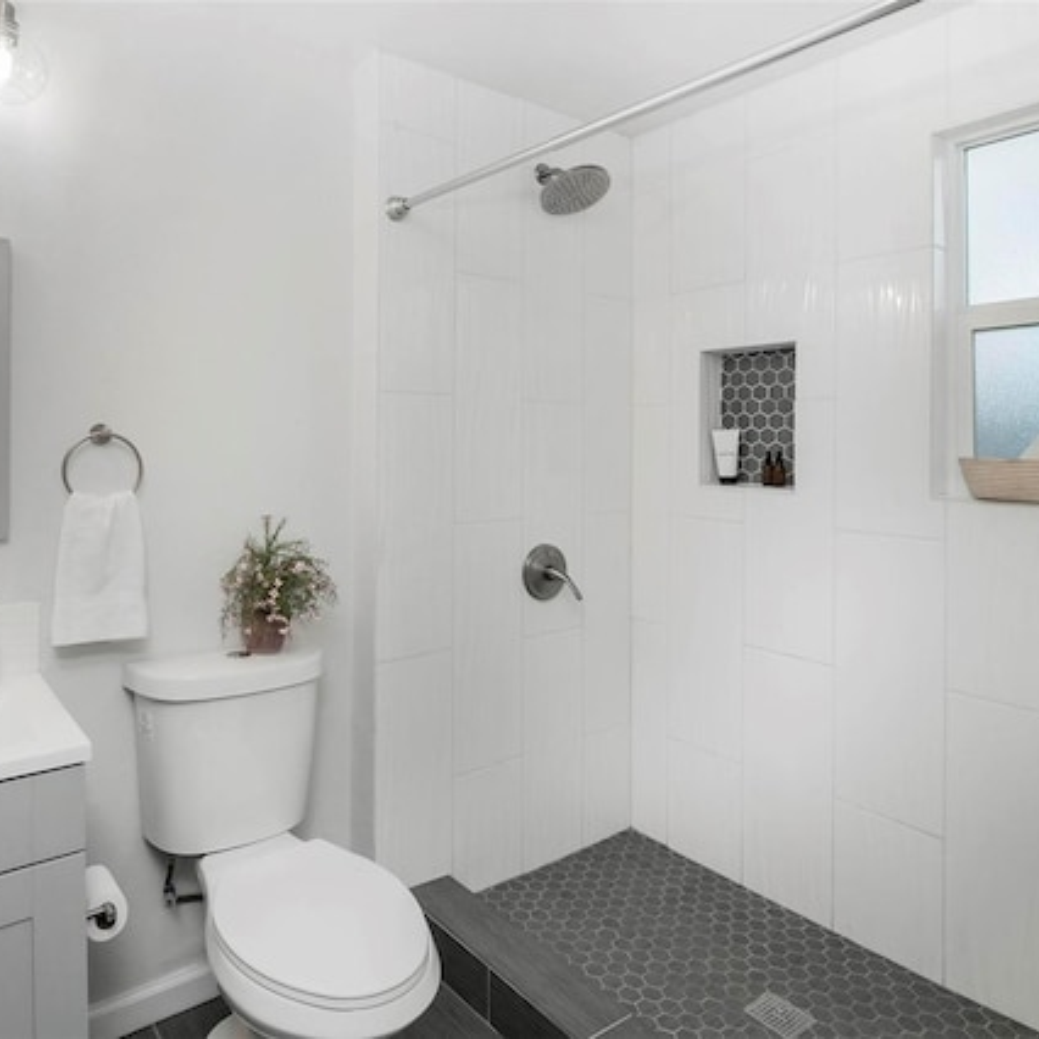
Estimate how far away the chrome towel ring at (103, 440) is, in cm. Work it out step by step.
Edge pixels: (59, 467), (145, 467)
Actual size ≈ 18.7 cm
Size in pixels = 145 - 59 = 86 px
Focal length ≈ 830 px
Distance from the camera = focal length · actual size / size in pixels = 830 · 18.7 / 86 = 180.5 cm
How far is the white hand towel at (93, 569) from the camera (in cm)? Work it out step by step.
Edge pixels: (94, 492), (100, 644)
Actual size ≈ 32.6 cm
Size in pixels = √((100 - 94)² + (644 - 492)²) = 152 px
Distance from the camera = focal length · actual size / size in pixels = 830 · 32.6 / 152 = 178.0 cm
